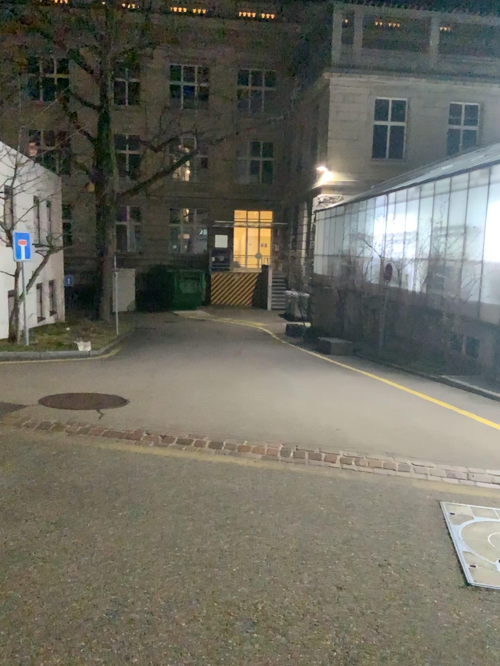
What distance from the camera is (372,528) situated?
3.59m

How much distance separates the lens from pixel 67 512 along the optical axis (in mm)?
3545

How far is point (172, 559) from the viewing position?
10.1 feet

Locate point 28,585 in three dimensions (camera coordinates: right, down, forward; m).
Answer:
(-1.10, 1.29, 2.76)

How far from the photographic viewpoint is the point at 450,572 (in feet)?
10.2

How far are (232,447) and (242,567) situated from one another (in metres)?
1.88

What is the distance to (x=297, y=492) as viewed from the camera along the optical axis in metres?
4.11

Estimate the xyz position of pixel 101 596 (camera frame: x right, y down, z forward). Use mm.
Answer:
(-721, 1323, 2713)

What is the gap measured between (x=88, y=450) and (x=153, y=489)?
0.95 metres

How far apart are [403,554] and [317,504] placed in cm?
76

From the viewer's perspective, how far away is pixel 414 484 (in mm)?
4340

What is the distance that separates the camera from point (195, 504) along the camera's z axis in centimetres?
379

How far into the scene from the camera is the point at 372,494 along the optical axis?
412cm

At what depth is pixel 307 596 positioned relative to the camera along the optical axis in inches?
111

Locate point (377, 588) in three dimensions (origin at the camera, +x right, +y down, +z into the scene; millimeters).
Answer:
(678, 1384, 2924)
